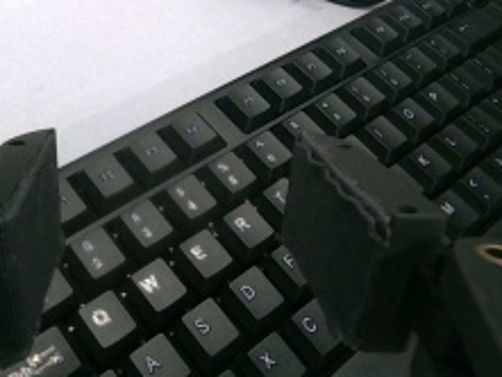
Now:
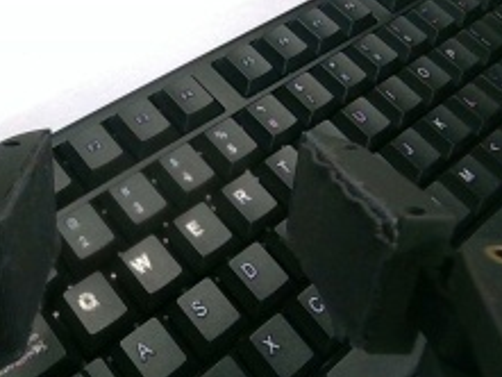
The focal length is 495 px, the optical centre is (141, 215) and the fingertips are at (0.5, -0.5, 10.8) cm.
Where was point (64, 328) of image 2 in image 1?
[79, 341]
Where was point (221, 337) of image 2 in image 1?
[222, 352]
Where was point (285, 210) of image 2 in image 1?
[280, 236]
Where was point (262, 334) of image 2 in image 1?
[259, 351]
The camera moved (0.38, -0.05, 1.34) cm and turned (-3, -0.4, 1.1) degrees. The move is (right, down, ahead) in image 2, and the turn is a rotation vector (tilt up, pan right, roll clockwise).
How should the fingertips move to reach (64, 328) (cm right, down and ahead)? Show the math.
In image 1: (79, 341)
Lens distortion: small
With the camera's turn undone = (79, 341) rotated by (3, 0.4, -1.1) degrees = (85, 315)
Disparity in x = 85 − 64 = 21 px
Pixels from centre = 85 − 141 = -56 px
Depth = (focal length × move right − pixels from centre × move ahead) / disparity = (495 × 0.38 − (-56) × 1.34) / 21 = (188.1 − (-75.04)) / 21 = 263.14 / 21 = 12.5 cm
Right of the camera = (x − centre x) × depth / focal length = (64 − 141) × 12.5 / 495 = -1.9 cm
Down from the camera = (y − centre y) × depth / focal length = (328 − 215) × 12.5 / 495 = 2.9 cm
Offset = (right, down, depth) − fingertips = (-1.9, 2.9, 12.5) − (0.5, -0.5, 10.8) = (-2.4, 3.4, 1.7) cm
Between the fingers? no
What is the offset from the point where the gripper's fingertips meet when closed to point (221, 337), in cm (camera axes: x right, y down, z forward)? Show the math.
In image 1: (222, 352)
Lens distortion: small
With the camera's turn undone = (222, 352) rotated by (3, 0.4, -1.1) degrees = (227, 323)
Disparity in y = 323 − 337 = -14 px
Pixels from centre = 323 − 215 = 108 px
Depth = (focal length × move down − pixels from centre × move ahead) / disparity = (495 × (-0.05) − 108 × 1.34) / (-14) = (-24.75 − 144.72) / (-14) = -169.47 / (-14) = 12.1 cm
Right of the camera = (x − centre x) × depth / focal length = (221 − 141) × 12.1 / 495 = 2.0 cm
Down from the camera = (y − centre y) × depth / focal length = (337 − 215) × 12.1 / 495 = 3.0 cm
Offset = (right, down, depth) − fingertips = (2.0, 3.0, 12.1) − (0.5, -0.5, 10.8) = (1.5, 3.5, 1.3) cm
Between the fingers? no
